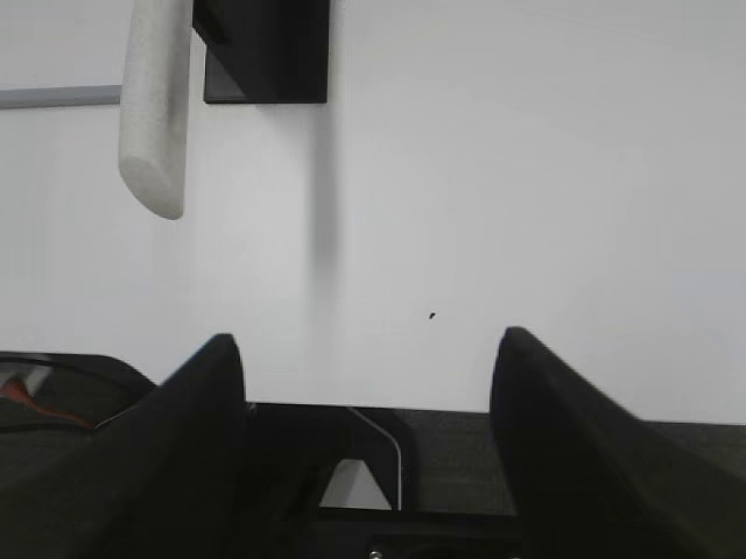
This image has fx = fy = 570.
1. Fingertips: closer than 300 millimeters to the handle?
yes
